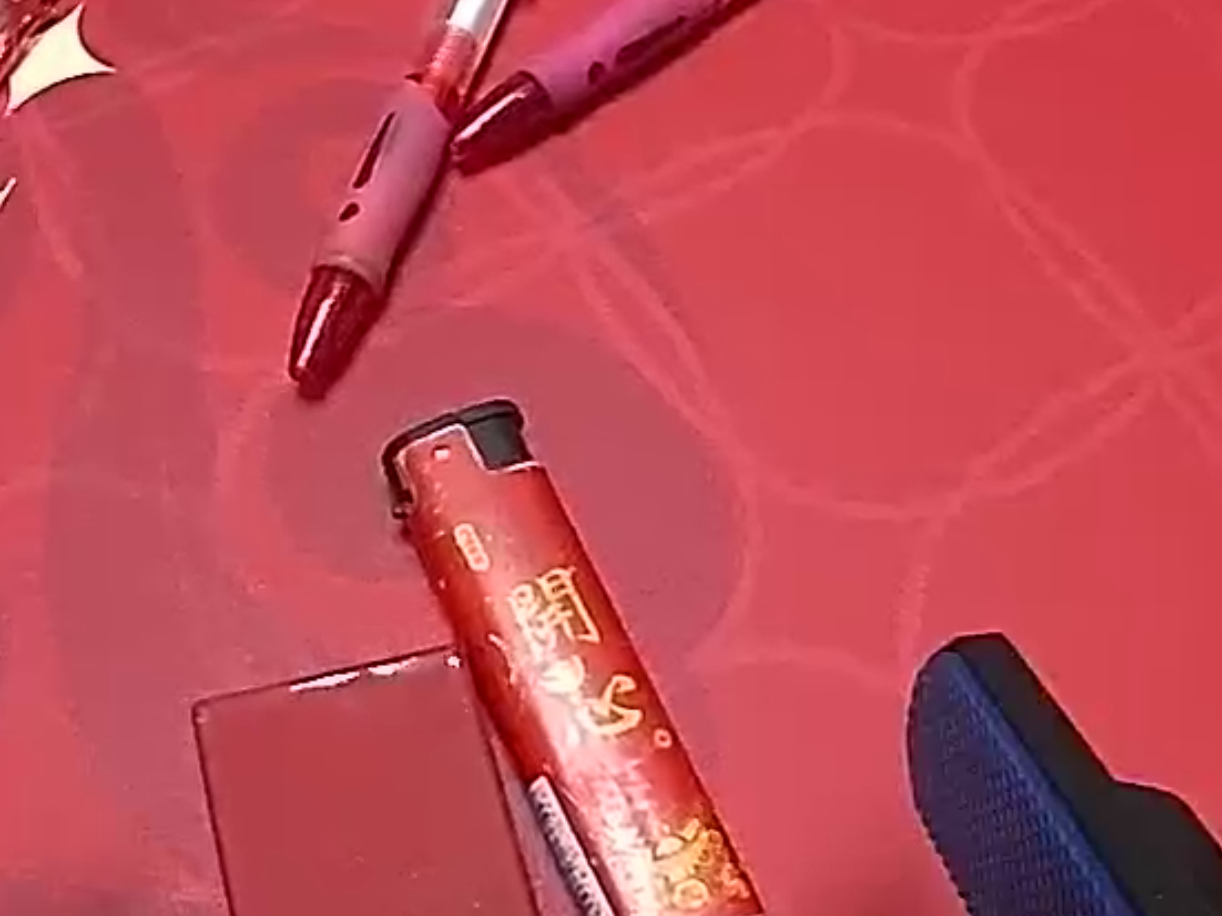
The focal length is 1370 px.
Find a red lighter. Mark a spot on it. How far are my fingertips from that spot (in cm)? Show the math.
Where the fingertips would meet: pixel (424, 641), depth ≈ 12.9 cm
Red lighter: pixel (639, 848), depth ≈ 14.3 cm
Ahead = object depth - fingertip depth = 14.3 - 12.9 = 1.4 cm
Right of the fingertips ≈ 2.5 cm
Down from the fingertips ≈ 2.9 cm
Distance = sqrt(ahead^2 + right^2 + down^2) = sqrt(1.4^2 + 2.5^2 + 2.9^2) = 4.1 cm
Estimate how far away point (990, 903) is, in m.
0.094
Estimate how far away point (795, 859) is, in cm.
14.8
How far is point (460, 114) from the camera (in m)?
0.219
